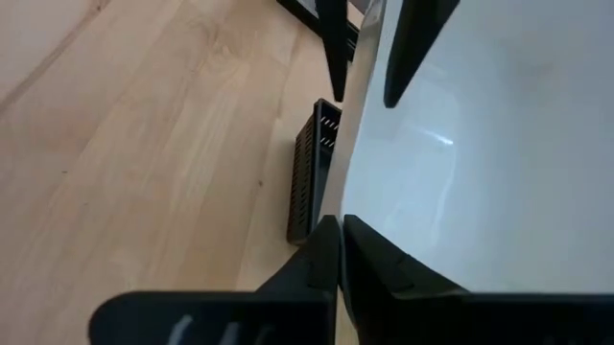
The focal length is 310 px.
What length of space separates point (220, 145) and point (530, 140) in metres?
0.24

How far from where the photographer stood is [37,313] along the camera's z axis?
0.551 feet

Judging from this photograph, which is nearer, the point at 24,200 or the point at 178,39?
the point at 24,200

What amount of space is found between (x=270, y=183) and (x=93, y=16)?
20.3 centimetres

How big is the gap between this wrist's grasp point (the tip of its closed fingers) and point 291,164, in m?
0.23

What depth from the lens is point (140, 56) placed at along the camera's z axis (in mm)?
268

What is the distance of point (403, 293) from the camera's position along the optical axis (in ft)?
0.19

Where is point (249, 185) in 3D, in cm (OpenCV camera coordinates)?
(-5.4, 1.0, 29.1)

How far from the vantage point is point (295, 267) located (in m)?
0.07

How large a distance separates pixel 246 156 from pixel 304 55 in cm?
20.7

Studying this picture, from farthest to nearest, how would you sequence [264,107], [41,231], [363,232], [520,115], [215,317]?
[264,107] > [520,115] > [41,231] > [363,232] > [215,317]

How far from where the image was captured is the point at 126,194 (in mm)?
219

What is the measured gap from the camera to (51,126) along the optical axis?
0.20 m

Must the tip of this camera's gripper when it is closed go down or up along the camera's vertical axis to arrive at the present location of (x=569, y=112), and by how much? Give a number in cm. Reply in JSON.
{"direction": "up", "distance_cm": 6.0}

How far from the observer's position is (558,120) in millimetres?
206

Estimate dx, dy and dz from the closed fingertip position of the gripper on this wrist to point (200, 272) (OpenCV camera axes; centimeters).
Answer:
(-9.0, 5.4, 12.2)

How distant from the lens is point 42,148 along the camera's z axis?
7.78 inches

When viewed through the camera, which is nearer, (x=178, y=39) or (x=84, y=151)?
(x=84, y=151)

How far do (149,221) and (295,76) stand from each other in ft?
0.85

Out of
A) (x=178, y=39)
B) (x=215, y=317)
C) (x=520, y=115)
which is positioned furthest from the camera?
(x=178, y=39)

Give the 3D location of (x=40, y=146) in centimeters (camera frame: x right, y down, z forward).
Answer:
(-17.0, -1.8, 19.7)

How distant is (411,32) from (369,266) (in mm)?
89

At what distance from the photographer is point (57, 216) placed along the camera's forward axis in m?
0.19

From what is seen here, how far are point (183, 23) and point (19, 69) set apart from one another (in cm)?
15.1

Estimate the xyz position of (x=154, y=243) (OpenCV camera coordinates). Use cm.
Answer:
(-10.7, 4.8, 21.8)

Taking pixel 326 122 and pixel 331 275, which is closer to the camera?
pixel 331 275

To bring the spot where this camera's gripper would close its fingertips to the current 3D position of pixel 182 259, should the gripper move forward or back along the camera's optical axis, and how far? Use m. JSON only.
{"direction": "forward", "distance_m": 0.118}
